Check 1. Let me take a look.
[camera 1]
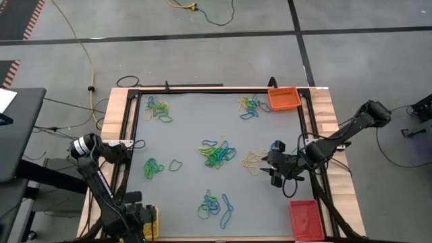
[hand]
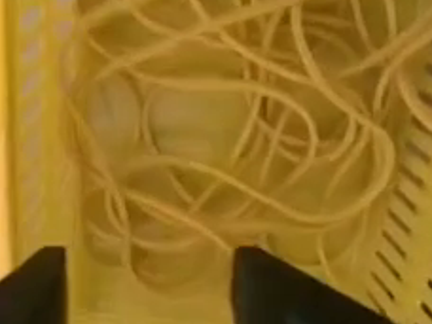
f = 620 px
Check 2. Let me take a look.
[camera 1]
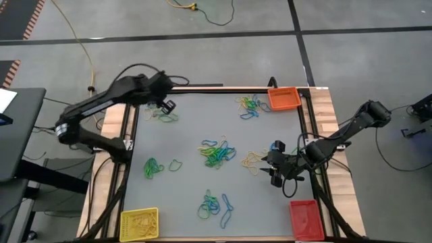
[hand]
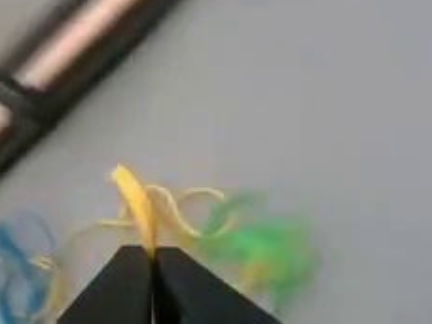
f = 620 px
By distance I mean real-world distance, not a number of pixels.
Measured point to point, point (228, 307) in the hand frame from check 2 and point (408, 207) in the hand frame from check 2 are 27.7 cm apart.
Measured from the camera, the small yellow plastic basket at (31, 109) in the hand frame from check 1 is 12.6 cm away.
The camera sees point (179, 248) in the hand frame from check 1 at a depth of 18.5 cm.
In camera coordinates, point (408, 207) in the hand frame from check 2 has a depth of 34.1 cm.
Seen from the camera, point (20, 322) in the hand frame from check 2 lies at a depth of 35.9 cm.
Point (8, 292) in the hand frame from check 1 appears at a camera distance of 8.1 cm.
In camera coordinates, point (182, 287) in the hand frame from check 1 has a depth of 19.3 cm.
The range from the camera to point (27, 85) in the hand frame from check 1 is 12.2 cm.
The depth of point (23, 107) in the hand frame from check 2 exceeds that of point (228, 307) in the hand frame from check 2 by 27.8 cm.
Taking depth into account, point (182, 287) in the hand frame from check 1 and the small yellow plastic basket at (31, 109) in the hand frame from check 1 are 8.9 cm apart.
